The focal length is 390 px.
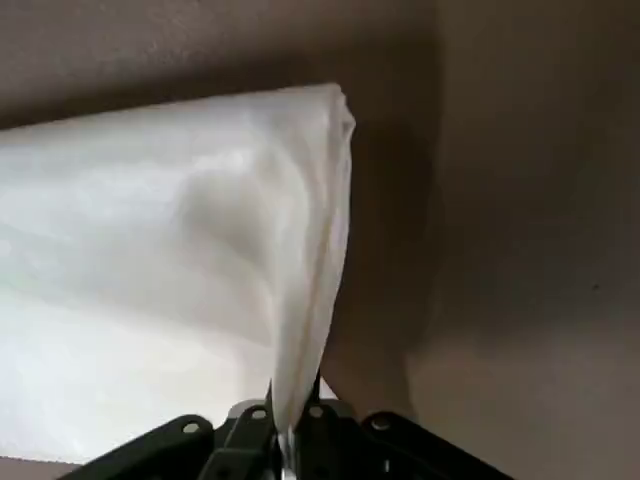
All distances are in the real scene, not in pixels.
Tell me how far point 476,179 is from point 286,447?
0.309 feet

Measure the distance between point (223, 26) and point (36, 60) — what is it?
52 mm

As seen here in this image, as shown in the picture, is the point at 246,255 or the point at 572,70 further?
the point at 246,255

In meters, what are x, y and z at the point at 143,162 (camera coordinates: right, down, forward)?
(-0.048, -0.022, 0.105)

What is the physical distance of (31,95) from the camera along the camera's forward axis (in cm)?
10.3

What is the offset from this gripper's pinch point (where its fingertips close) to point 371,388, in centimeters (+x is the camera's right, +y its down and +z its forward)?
(2.9, 0.6, 0.5)

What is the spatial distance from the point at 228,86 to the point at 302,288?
0.058 m

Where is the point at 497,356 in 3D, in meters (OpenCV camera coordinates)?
(0.060, 0.039, 0.132)

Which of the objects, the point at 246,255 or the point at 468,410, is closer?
the point at 246,255

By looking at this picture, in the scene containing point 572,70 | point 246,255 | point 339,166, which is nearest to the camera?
point 572,70

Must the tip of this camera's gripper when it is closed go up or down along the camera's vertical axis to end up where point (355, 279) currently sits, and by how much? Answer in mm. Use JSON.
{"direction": "up", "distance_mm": 43}

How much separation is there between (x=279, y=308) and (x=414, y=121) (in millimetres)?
68

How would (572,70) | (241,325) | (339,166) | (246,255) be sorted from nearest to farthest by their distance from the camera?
(572,70) → (339,166) → (246,255) → (241,325)

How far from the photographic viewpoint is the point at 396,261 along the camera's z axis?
0.115m

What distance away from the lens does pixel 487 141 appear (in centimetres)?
8.7

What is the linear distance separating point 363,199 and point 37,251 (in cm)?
12.0

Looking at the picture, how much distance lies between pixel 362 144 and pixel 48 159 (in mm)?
89

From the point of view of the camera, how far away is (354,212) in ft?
0.352

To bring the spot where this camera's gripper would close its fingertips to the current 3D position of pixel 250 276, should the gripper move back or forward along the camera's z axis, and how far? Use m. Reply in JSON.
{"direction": "back", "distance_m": 0.032}

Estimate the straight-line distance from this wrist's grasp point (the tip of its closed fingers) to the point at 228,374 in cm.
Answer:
3.1

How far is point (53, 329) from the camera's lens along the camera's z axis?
0.555ft

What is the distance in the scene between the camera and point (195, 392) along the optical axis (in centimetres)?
17.7

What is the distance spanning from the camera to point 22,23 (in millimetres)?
91

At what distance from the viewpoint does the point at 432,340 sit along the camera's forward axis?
0.439ft

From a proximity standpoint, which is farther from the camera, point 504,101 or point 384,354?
point 384,354

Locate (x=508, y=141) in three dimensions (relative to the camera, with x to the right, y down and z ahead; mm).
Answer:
(42, -22, 86)

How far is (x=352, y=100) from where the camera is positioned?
0.287 feet
